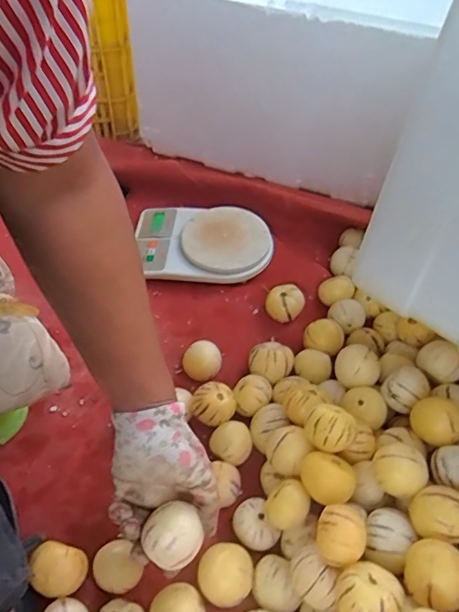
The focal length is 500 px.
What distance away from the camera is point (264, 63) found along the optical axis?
0.796 m

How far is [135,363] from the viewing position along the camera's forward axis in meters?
0.413

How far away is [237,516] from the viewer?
511 millimetres

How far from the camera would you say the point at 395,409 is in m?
0.560

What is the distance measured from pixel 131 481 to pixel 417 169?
0.506 metres

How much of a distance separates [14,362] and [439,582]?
418mm

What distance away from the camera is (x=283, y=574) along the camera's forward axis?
18.54 inches

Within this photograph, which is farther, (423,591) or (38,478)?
(38,478)

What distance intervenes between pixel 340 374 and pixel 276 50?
1.649 feet

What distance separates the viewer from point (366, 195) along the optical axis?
2.771 ft

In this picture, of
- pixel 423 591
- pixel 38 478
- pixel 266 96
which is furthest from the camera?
pixel 266 96

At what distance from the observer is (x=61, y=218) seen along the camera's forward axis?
13.43 inches

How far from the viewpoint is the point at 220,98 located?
0.884 meters

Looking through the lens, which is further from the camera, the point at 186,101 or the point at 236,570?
the point at 186,101

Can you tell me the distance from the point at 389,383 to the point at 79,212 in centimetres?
38.3

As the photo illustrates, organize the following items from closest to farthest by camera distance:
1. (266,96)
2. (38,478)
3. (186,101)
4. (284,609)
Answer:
(284,609), (38,478), (266,96), (186,101)

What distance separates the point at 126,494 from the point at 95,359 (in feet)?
0.449

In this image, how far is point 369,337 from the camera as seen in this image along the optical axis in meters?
0.668

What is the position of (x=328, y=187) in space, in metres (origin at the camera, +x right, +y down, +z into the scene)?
(0.169, -0.203, 0.869)

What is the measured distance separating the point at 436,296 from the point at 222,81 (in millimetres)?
506

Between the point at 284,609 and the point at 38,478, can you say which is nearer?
the point at 284,609

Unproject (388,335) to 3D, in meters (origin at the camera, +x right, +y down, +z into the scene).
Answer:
(0.213, 0.040, 0.674)

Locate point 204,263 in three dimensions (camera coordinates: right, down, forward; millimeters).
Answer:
(-37, -64, 750)
